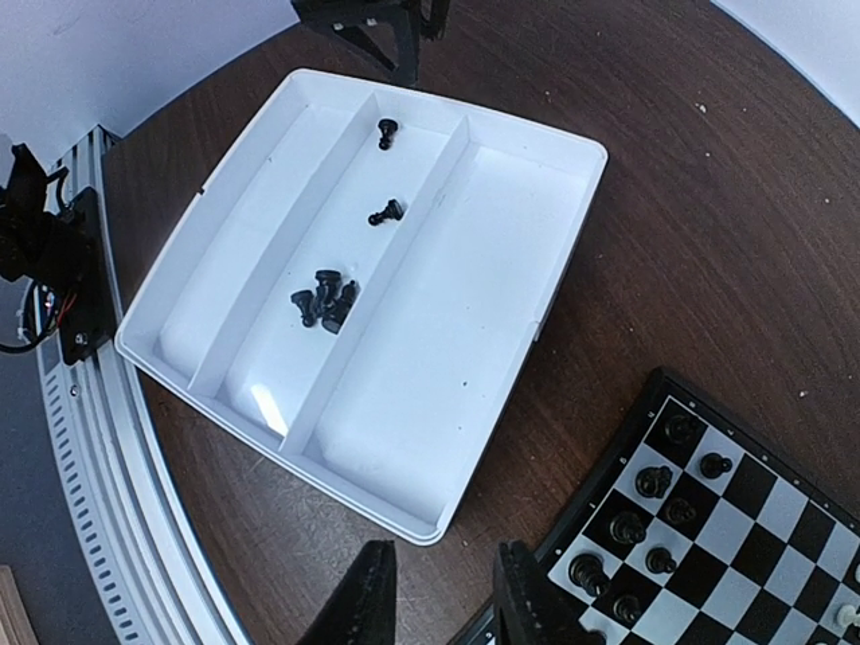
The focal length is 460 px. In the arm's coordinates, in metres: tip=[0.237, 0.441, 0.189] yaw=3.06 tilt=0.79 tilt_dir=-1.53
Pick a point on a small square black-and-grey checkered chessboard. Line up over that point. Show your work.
Small square black-and-grey checkered chessboard: pixel (766, 556)
Where the gripper would land: (481, 515)
Error right in the image ~ 0.178 m
Error up in the image ~ -0.048 m
Image right, in the arm's axes = (cos(yaw), sin(yaw)) = (cos(3.06), sin(3.06)) = (-0.997, 0.082)
Image up, in the arm's axes = (-sin(yaw), cos(yaw)) = (-0.082, -0.997)
Move = error right * image right + error up * image up = 0.178 * (-0.997, 0.082) + (-0.048) * (-0.082, -0.997) = (-0.174, 0.062) m
Target = tip + move = (0.237, 0.441) + (-0.174, 0.062) = (0.063, 0.503) m
Distance to move = sqrt((-0.174)**2 + 0.062**2) = 0.185 m
Lined up before moving (within 0.02 m)? 0.185 >= 0.02, so no
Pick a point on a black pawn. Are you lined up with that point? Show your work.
Black pawn: pixel (586, 567)
Where the gripper would land: (481, 515)
Error right in the image ~ 0.059 m
Error up in the image ~ -0.032 m
Image right, in the arm's axes = (cos(yaw), sin(yaw)) = (cos(3.06), sin(3.06)) = (-0.997, 0.082)
Image up, in the arm's axes = (-sin(yaw), cos(yaw)) = (-0.082, -0.997)
Move = error right * image right + error up * image up = 0.059 * (-0.997, 0.082) + (-0.032) * (-0.082, -0.997) = (-0.056, 0.037) m
Target = tip + move = (0.237, 0.441) + (-0.056, 0.037) = (0.181, 0.478) m
Distance to move = sqrt((-0.056)**2 + 0.037**2) = 0.067 m
Lined up (within 0.02 m)? 0.067 >= 0.02, so no
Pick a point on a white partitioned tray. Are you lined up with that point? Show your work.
White partitioned tray: pixel (380, 410)
Where the gripper would land: (481, 515)
Error right in the image ~ -0.060 m
Error up in the image ~ 0.065 m
Image right, in the arm's axes = (cos(yaw), sin(yaw)) = (cos(3.06), sin(3.06)) = (-0.997, 0.082)
Image up, in the arm's axes = (-sin(yaw), cos(yaw)) = (-0.082, -0.997)
Move = error right * image right + error up * image up = -0.060 * (-0.997, 0.082) + 0.065 * (-0.082, -0.997) = (0.054, -0.070) m
Target = tip + move = (0.237, 0.441) + (0.054, -0.070) = (0.291, 0.371) m
Distance to move = sqrt(0.054**2 + (-0.070)**2) = 0.088 m
Lined up (within 0.02 m)? 0.088 >= 0.02, so no
